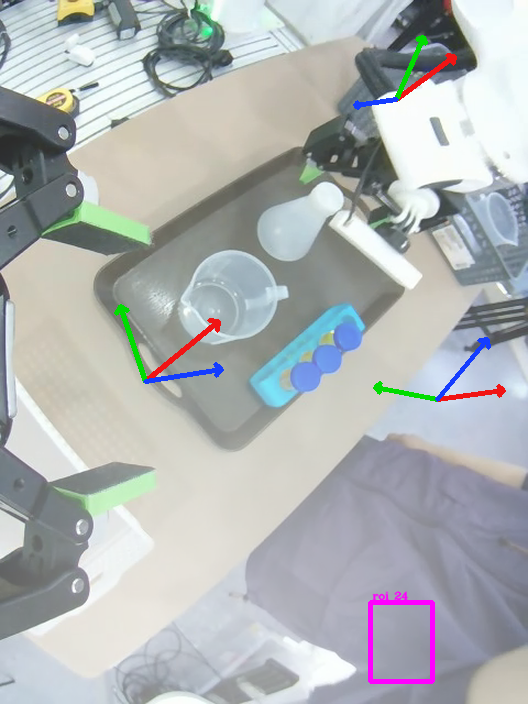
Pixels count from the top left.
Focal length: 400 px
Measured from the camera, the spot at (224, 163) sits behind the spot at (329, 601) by 101 mm.
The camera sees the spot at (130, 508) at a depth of 473 mm.
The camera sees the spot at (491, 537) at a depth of 409 mm.
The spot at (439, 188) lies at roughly 239 mm from the camera.
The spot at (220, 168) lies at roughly 547 mm from the camera.
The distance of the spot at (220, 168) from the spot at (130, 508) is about 491 mm.
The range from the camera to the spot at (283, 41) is 1564 mm.
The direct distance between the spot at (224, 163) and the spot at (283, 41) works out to 1640 mm.
